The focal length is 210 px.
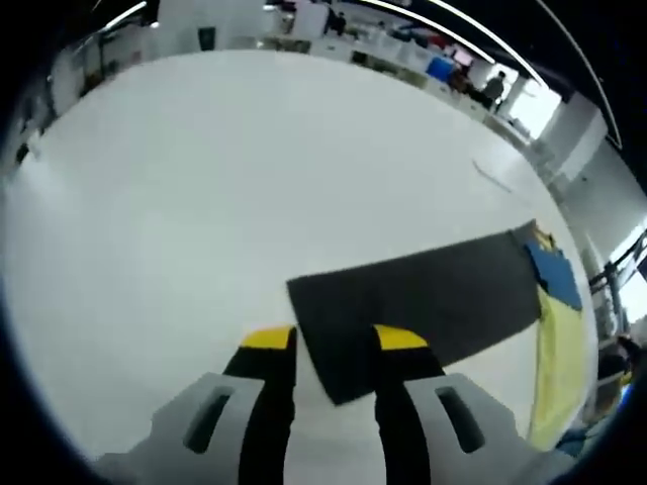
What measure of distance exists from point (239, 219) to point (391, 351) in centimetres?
13.7

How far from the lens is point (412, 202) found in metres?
0.217

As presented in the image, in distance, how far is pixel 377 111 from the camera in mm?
354

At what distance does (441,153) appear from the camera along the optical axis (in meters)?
0.322

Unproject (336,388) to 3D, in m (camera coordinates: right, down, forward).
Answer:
(0.003, 0.090, 0.104)

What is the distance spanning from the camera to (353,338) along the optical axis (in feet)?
0.406

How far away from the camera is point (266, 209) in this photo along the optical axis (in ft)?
0.545

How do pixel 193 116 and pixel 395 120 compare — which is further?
pixel 395 120

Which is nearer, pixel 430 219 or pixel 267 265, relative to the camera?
pixel 267 265

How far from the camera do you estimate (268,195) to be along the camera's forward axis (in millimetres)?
175

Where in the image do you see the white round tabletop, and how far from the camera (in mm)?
[202,172], 173 mm

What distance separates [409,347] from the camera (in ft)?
0.258

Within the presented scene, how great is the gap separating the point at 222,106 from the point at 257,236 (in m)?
0.250

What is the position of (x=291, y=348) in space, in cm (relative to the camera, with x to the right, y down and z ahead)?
(-1.9, 5.2, 9.0)

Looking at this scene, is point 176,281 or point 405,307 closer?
point 176,281

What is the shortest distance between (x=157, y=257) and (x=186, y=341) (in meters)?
0.066

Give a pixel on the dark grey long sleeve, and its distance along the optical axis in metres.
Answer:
(414, 308), 0.147 metres

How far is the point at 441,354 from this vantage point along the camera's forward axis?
12.9 cm

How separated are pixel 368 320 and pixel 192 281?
0.396ft
